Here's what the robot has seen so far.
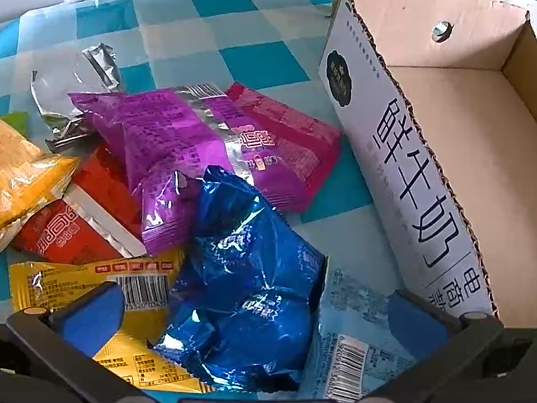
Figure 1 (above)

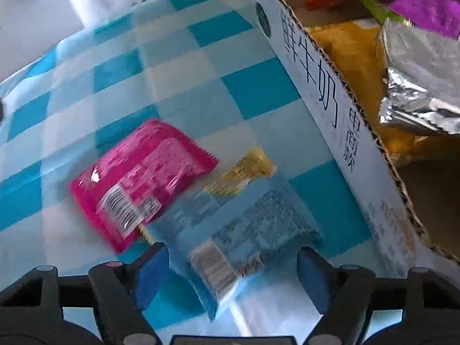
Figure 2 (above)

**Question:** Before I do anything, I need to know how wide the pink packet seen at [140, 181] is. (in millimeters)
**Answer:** 85

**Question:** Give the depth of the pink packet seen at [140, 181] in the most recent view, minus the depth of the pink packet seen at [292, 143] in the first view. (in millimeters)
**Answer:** -50

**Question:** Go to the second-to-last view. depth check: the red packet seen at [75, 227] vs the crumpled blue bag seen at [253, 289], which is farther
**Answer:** red packet

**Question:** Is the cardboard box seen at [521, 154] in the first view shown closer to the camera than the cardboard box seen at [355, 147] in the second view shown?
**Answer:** nope

